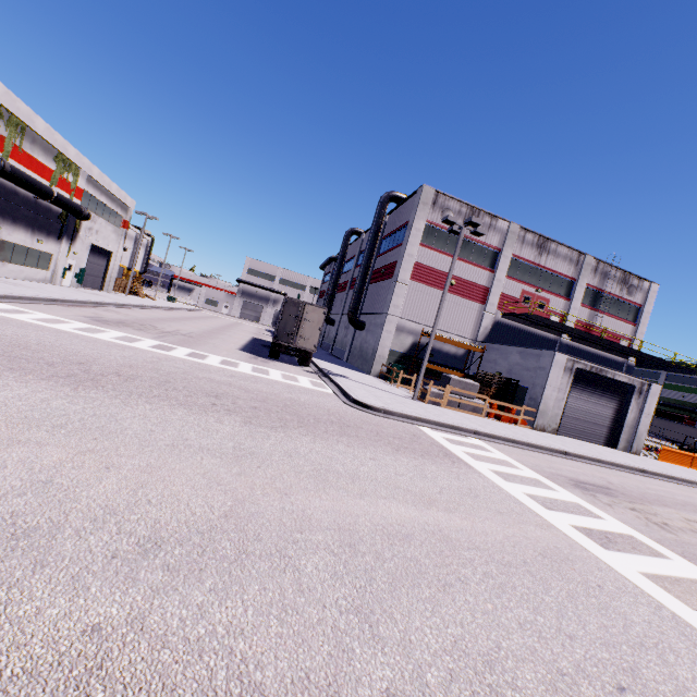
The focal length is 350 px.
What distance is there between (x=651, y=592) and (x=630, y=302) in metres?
35.0

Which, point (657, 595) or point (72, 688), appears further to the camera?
point (657, 595)

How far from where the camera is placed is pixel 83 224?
32000mm

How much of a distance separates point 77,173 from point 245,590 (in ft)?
124

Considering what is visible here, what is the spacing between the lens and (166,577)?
10.5 ft

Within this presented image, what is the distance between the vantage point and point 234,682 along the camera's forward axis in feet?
8.08

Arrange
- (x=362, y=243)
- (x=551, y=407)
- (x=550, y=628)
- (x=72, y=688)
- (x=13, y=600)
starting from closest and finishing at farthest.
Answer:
1. (x=72, y=688)
2. (x=13, y=600)
3. (x=550, y=628)
4. (x=551, y=407)
5. (x=362, y=243)

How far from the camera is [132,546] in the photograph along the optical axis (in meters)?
3.45

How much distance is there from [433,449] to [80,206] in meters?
34.0

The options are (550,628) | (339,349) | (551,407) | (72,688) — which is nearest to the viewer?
(72,688)

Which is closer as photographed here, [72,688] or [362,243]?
[72,688]

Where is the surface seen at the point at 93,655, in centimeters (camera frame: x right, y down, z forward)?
(-175, 210, 238)

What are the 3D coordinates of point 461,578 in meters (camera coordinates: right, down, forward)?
(1.43, 2.93, 4.43)

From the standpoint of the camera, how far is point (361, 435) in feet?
32.6

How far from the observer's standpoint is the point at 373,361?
87.5ft

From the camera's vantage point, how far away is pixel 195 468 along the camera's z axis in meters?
5.34

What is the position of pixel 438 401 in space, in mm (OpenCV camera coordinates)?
(4931, 2899, 19125)

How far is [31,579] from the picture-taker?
2799mm

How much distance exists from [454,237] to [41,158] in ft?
101

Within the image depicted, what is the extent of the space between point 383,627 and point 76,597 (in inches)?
104

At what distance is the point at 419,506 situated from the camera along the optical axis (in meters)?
6.23

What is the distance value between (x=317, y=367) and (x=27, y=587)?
805 inches

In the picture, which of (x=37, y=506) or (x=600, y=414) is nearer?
(x=37, y=506)
